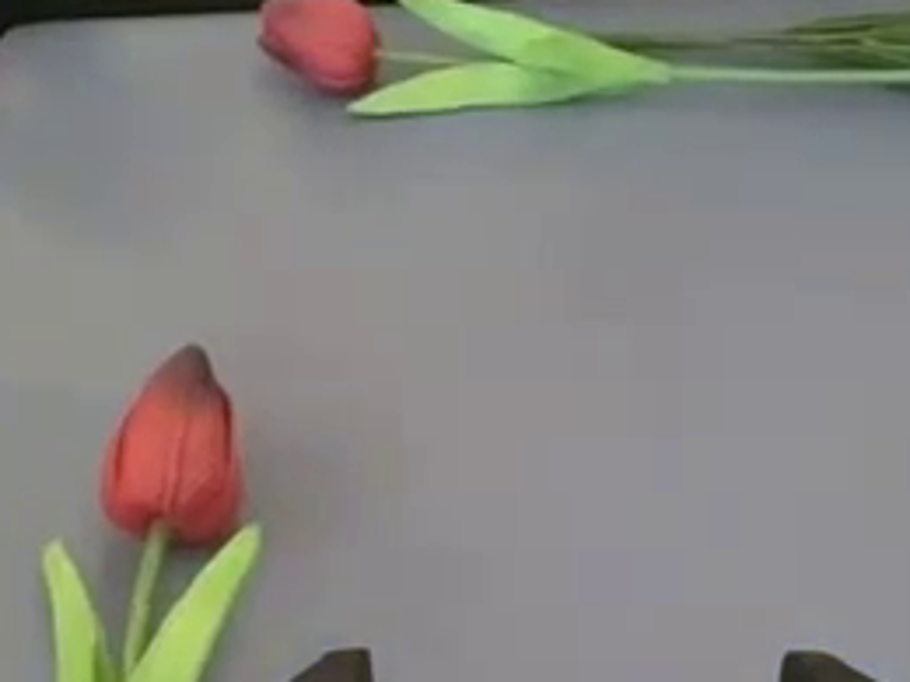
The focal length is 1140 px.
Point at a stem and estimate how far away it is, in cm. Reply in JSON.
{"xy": [159, 529], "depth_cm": 27.0}
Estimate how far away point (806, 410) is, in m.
0.31
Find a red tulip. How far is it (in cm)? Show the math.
Pixel: (173, 449)
Endpoints: (173, 354), (173, 536)
Apparent size = 536 − 354 = 182 px
Physical size ≈ 4.6 cm
Depth = focal length × physical size ÷ apparent size = 1140 × 4.6 ÷ 182 = 28.8 cm
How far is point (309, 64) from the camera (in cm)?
43.2
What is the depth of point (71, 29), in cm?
49.8
